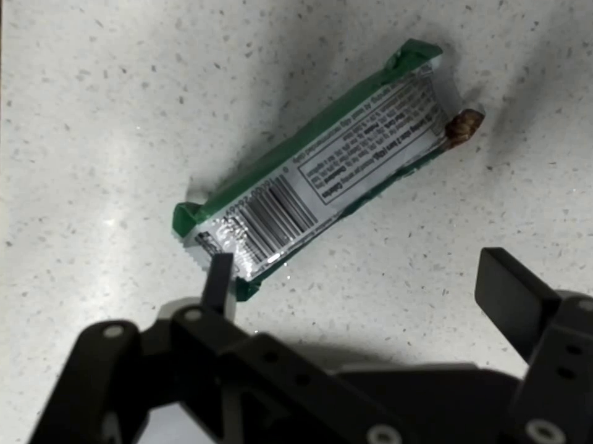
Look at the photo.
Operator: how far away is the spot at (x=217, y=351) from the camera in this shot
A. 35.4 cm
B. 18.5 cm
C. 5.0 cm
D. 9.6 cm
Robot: D
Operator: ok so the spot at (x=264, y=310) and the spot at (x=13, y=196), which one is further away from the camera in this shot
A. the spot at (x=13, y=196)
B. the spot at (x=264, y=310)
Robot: B
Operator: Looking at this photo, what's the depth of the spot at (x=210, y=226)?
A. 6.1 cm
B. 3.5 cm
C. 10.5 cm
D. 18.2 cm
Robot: D
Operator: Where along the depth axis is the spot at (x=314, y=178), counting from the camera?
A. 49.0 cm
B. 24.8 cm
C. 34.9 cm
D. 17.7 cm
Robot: D
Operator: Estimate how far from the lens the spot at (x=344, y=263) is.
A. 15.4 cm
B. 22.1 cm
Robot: B
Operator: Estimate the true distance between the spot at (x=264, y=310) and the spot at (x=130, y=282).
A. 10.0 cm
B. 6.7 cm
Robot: B
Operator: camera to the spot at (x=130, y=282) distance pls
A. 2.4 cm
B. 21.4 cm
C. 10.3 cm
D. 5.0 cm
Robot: B
